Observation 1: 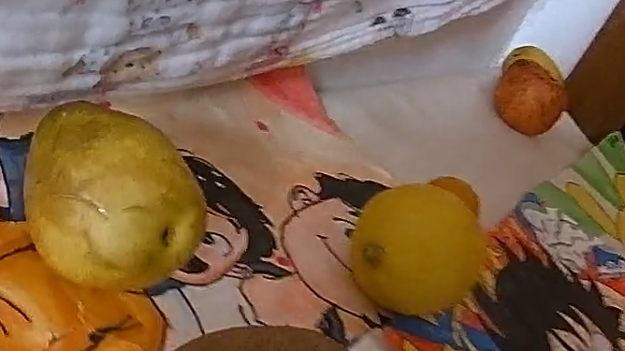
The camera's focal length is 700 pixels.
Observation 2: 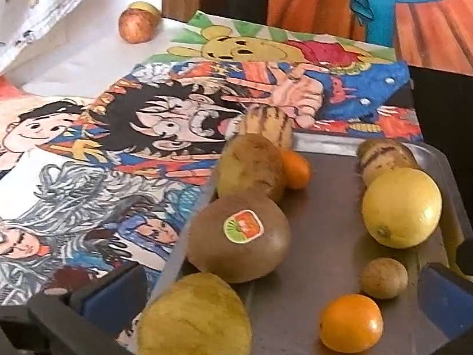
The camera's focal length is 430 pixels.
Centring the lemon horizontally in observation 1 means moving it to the left.
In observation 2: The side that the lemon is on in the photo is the right.
